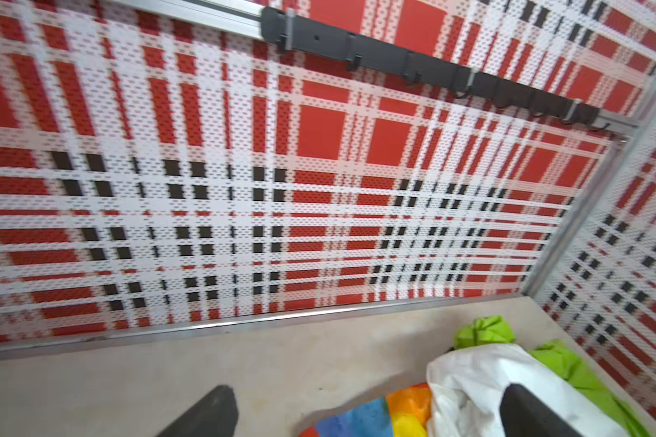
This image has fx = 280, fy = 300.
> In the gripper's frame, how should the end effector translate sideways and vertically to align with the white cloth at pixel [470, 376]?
right by 140 millimeters, down by 221 millimeters
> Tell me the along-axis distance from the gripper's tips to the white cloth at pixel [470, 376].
189 millimeters
